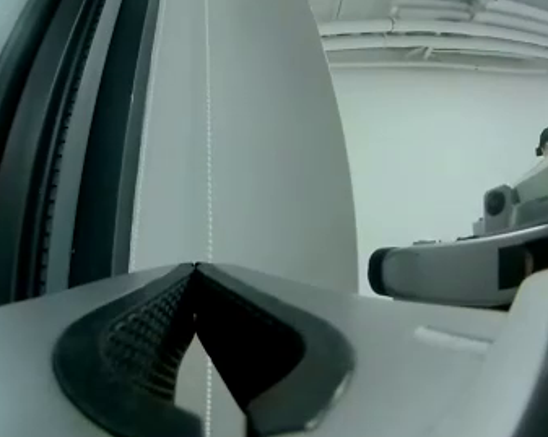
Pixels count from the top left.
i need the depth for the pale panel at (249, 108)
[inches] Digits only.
9.9
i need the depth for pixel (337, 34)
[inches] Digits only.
59.2
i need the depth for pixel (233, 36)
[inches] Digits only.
10.1
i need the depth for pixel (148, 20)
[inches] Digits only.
9.0
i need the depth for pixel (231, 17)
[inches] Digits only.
10.2
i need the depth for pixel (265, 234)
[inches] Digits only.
9.4
